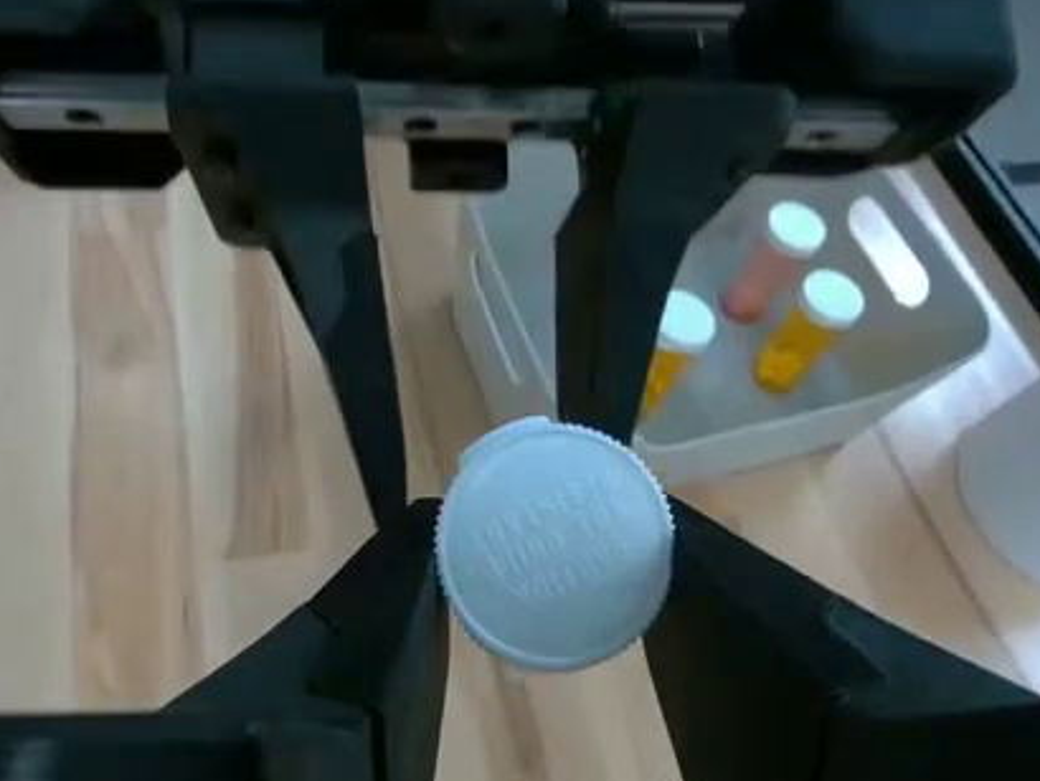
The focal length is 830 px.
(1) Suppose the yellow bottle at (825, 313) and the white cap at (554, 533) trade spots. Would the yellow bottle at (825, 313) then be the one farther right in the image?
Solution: no
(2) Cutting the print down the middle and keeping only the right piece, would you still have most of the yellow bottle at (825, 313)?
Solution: yes
